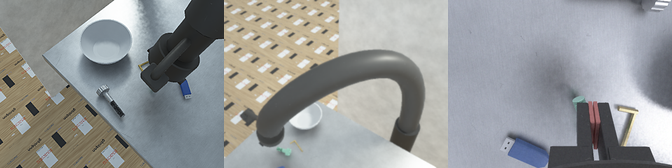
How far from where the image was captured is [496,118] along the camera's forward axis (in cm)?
17.3

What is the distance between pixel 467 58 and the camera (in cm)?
15.8

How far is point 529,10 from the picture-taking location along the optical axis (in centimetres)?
15.2

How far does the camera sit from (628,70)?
0.562 feet

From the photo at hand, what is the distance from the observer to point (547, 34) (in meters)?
0.158

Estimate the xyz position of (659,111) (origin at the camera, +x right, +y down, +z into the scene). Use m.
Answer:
(0.105, 0.030, 0.184)

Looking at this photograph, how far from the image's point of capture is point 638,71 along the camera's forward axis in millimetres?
172

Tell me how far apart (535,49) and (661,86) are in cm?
13.3

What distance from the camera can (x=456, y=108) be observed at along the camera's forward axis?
16.8 centimetres

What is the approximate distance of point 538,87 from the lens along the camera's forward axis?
169 millimetres

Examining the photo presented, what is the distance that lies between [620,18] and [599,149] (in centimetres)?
12.2

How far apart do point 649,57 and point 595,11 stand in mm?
69

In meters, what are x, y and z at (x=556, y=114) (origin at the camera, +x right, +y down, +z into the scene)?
(-0.003, 0.030, 0.177)

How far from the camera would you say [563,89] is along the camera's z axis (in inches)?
6.74

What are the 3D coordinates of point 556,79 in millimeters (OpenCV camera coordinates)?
(-3, -4, 168)

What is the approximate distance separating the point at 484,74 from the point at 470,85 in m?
0.016
